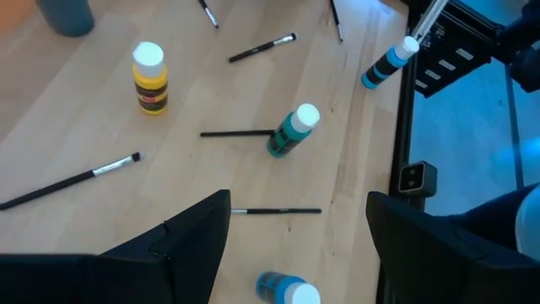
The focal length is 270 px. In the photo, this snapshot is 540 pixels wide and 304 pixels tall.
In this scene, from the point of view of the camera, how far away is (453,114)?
185.3 cm

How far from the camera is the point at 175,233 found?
6.8 cm

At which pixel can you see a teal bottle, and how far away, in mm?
(293, 133), 311 mm

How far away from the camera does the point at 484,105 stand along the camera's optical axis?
2026 mm

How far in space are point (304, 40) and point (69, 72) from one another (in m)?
0.341

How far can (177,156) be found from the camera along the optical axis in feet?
1.093

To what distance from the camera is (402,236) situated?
0.268ft

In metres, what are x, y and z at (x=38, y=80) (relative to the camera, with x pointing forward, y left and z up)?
(0.307, 0.266, 0.084)

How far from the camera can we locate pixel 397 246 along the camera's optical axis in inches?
3.30

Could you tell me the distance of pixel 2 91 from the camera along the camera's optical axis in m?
0.292

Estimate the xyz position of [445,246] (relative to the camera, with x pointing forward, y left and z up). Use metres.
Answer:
(0.064, -0.041, -0.022)

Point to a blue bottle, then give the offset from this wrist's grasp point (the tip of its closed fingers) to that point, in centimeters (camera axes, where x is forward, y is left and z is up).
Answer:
[287,290], offset (13.7, -0.3, -10.4)

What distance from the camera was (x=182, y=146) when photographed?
1.111 ft

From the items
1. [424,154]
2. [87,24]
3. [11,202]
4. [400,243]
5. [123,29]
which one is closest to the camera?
[400,243]

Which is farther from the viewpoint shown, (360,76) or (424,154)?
(424,154)

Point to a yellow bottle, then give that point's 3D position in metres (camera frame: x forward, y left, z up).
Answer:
[149,78], at (0.269, 0.122, 0.076)

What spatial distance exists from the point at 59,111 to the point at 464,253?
38.1 centimetres

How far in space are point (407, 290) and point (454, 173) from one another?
1925 mm

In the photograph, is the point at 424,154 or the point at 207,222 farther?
the point at 424,154

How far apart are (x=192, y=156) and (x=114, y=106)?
0.361ft
